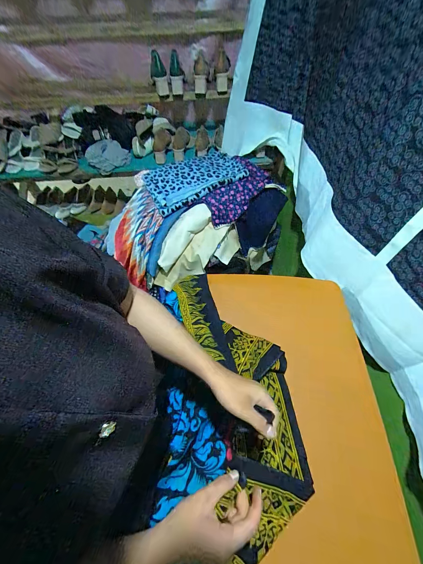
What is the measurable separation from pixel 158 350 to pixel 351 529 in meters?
0.513

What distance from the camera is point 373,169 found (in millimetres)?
506

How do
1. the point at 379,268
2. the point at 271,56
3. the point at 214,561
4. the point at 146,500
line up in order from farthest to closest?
the point at 271,56
the point at 379,268
the point at 146,500
the point at 214,561

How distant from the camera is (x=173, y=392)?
20.07 inches

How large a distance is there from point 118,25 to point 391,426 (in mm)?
1471

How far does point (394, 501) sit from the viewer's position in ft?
1.477

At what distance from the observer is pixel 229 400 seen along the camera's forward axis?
0.328 m

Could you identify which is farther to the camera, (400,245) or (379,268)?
(379,268)

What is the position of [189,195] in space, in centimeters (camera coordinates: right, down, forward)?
(-7.8, -31.0, 83.8)

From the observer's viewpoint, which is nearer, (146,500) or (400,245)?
(146,500)

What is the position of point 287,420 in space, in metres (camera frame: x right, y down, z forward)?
(0.169, 0.305, 0.513)

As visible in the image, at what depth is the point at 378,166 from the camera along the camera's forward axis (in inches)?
19.33

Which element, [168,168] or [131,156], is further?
[131,156]

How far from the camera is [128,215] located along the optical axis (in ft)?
3.087

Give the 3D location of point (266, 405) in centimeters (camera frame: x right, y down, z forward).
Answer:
(7.7, 17.3, 32.6)

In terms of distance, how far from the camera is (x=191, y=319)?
534 mm

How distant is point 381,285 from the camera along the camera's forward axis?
1.918 feet

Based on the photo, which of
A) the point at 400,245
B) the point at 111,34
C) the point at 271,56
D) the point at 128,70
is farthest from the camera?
the point at 128,70

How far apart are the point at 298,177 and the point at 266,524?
3.600 feet

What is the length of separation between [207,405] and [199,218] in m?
0.608

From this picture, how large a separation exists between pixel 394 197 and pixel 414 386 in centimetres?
45.8

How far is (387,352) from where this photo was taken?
2.065ft

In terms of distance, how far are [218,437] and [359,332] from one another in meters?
0.504
